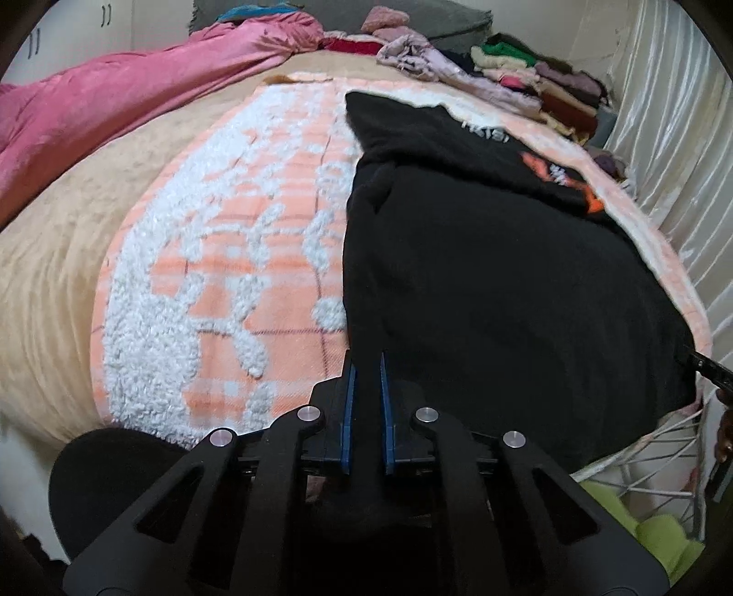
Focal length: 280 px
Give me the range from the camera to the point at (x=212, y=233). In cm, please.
Approximately 15.7 centimetres.
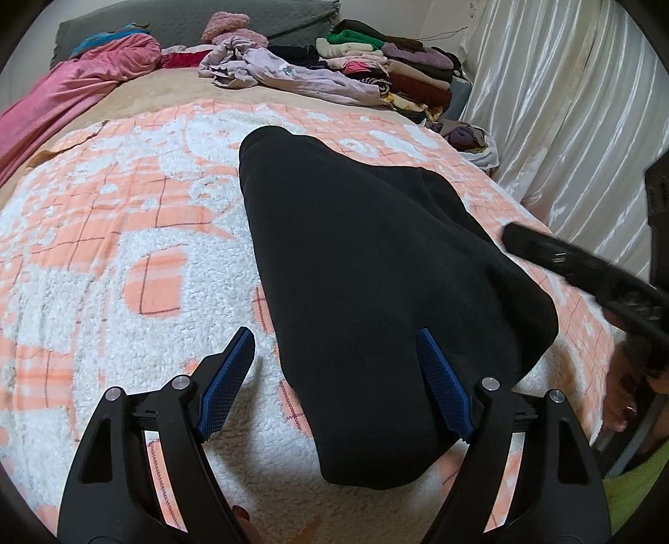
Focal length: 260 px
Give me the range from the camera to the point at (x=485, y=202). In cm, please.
Approximately 38.8 centimetres.
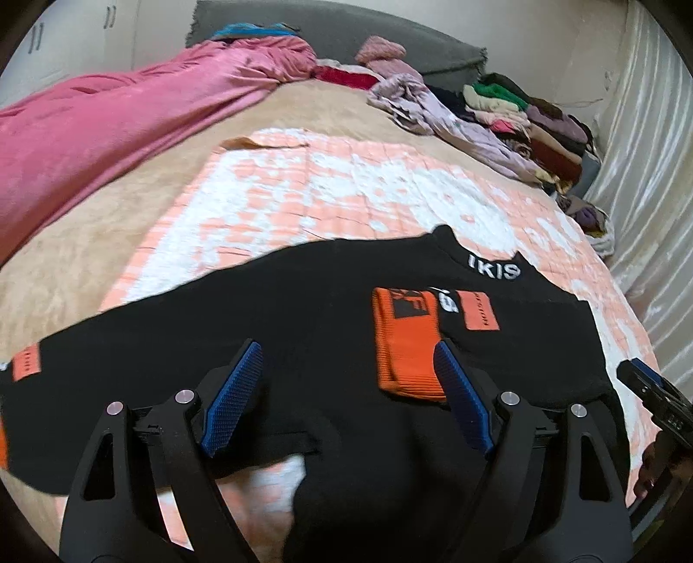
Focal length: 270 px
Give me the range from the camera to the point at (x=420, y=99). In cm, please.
Approximately 78.3 centimetres.
